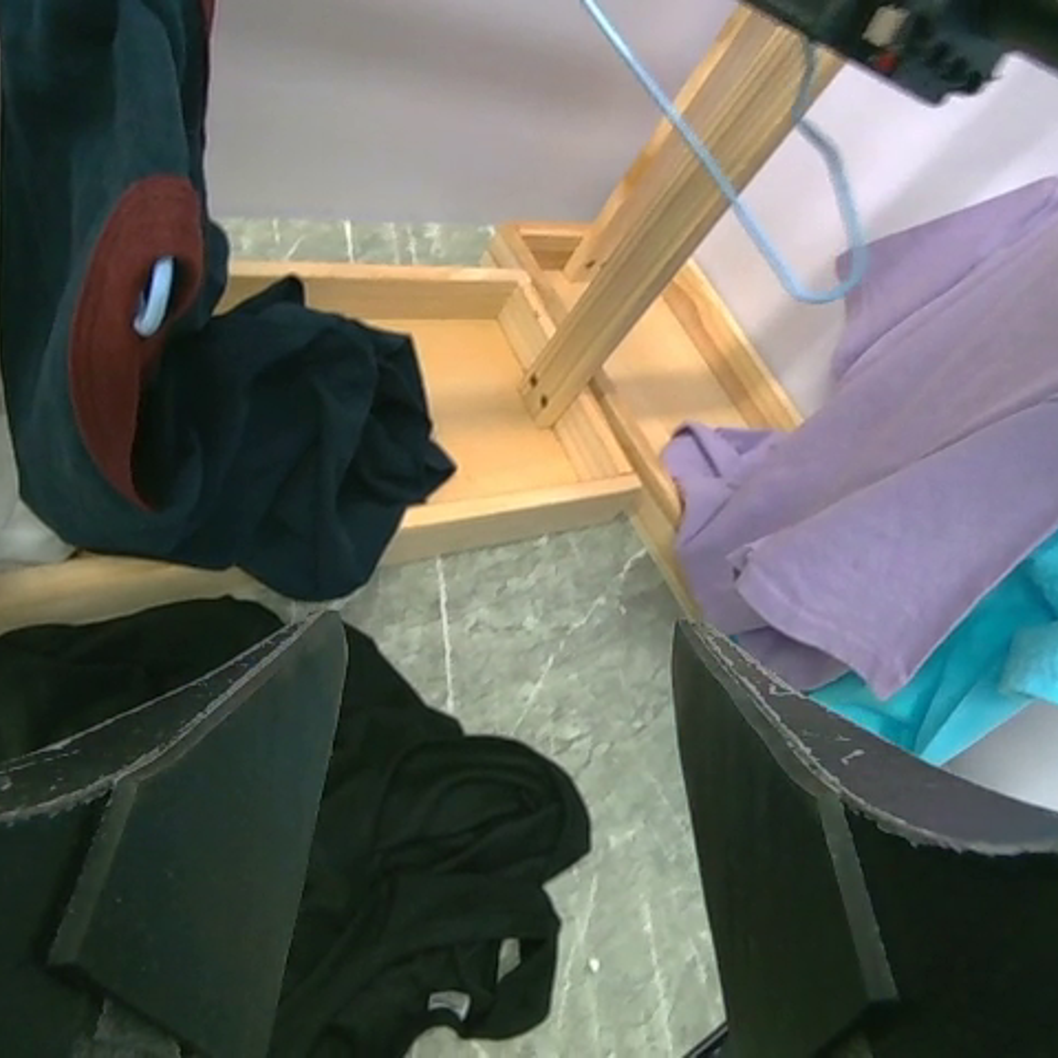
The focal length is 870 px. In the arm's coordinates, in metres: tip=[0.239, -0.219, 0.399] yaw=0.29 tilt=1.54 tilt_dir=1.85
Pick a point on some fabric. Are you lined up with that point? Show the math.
Fabric: pixel (316, 406)
Where the gripper would land, going straight down: (156, 988)
Error right in the picture ≈ -0.011 m (as if seen from straight overhead; perspective puts the point's pixel right of the landing spot)
Error up in the picture ≈ 0.262 m
Picture right, in the arm's axes = (cos(yaw), sin(yaw)) = (cos(0.29), sin(0.29)) = (0.958, 0.286)
Picture up, in the arm's axes = (-sin(yaw), cos(yaw)) = (-0.286, 0.958)
Move = error right × picture right + error up × picture up = -0.011 × (0.958, 0.286) + 0.262 × (-0.286, 0.958) = (-0.085, 0.248) m
Target = tip + move = (0.239, -0.219) + (-0.085, 0.248) = (0.154, 0.029) m
Distance to move = √((-0.085)² + 0.248²) = 0.262 m
Lined up (within 0.02 m)? 0.262 ≥ 0.02, so no
